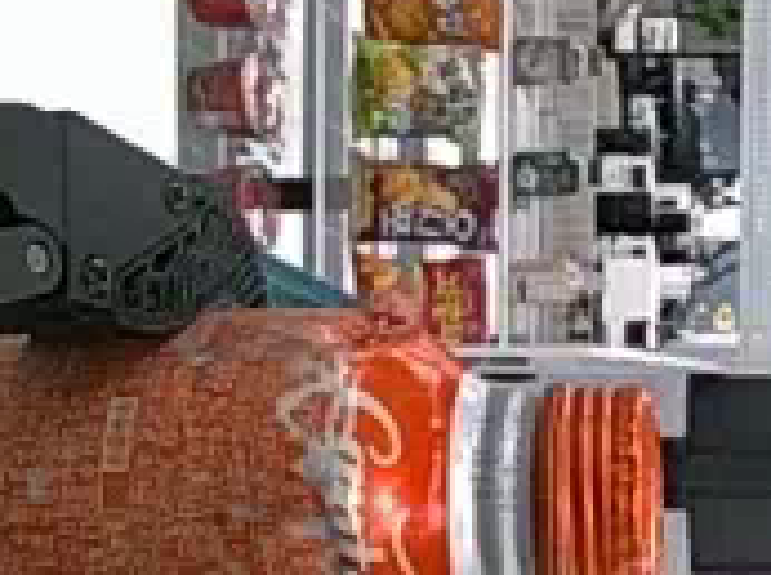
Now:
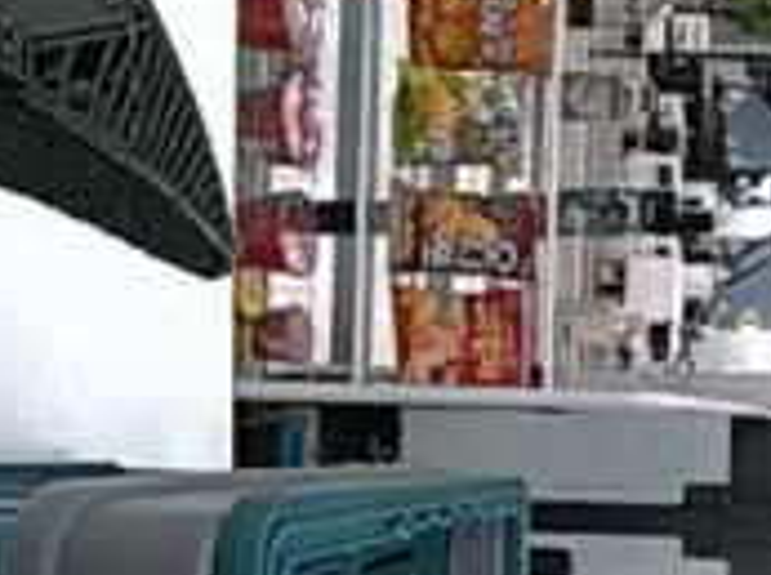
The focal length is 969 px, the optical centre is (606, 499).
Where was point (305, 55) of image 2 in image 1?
[263, 30]
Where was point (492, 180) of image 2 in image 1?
[449, 151]
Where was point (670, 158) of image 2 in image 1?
[643, 159]
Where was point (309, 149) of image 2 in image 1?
[270, 123]
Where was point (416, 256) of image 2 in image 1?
[376, 225]
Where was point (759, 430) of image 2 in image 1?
[717, 385]
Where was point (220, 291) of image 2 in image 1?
hidden
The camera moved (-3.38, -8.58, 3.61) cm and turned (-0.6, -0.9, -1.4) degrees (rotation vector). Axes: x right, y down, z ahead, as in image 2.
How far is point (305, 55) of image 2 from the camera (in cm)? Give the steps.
Match in image 1: (263, 30)
Lens distortion: small
Without the rotation = (263, 30) rotated by (0.6, 0.9, 1.4) degrees = (290, 12)
Parallax in y = 12 − 55 = -43 px
Pixels from centre = 12 − 499 = -487 px
Depth = (focal length × move down − pixels from centre × move ahead) / parallax = (969 × (-8.58) − (-487) × 3.61) / (-43) = (-8314.02 − (-1758.07)) / (-43) = -6555.95 / (-43) = 152.5 cm
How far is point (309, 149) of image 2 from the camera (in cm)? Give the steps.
Match in image 1: (270, 123)
Lens distortion: small
Without the rotation = (270, 123) rotated by (0.6, 0.9, 1.4) degrees = (295, 105)
Parallax in y = 105 − 149 = -44 px
Pixels from centre = 105 − 499 = -394 px
Depth = (focal length × move down − pixels from centre × move ahead) / parallax = (969 × (-8.58) − (-394) × 3.61) / (-44) = (-8314.02 − (-1422.34)) / (-44) = -6891.68 / (-44) = 156.6 cm
